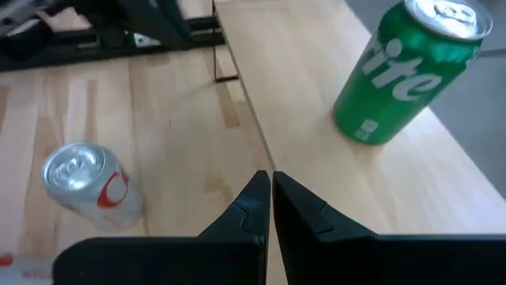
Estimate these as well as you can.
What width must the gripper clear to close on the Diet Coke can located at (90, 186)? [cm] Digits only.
6.4
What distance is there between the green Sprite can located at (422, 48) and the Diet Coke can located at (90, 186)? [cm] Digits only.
28.1
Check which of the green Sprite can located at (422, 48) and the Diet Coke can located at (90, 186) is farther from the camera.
Diet Coke can
